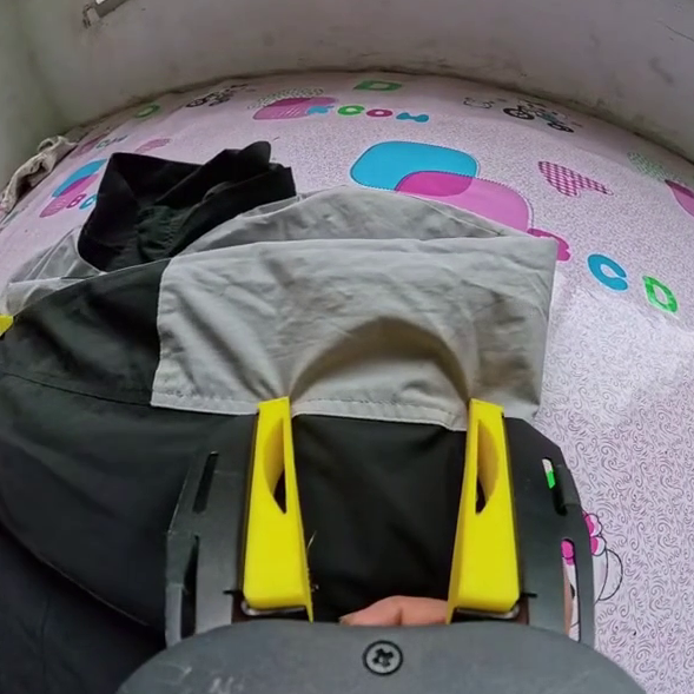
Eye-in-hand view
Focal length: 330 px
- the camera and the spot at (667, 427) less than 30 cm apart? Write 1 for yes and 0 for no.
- 1
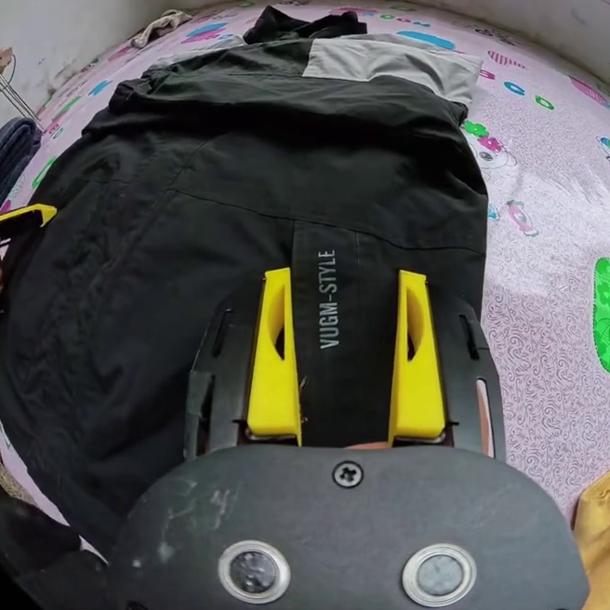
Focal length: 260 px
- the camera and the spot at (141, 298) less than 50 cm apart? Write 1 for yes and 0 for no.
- 1
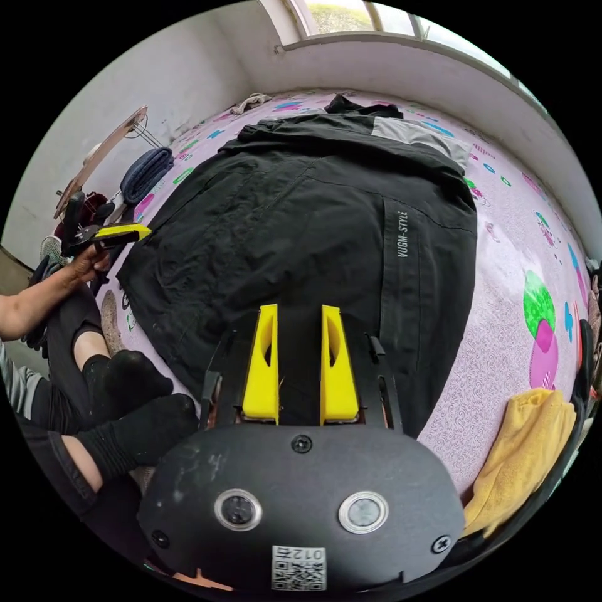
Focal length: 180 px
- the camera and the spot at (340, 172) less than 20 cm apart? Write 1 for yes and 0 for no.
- 0
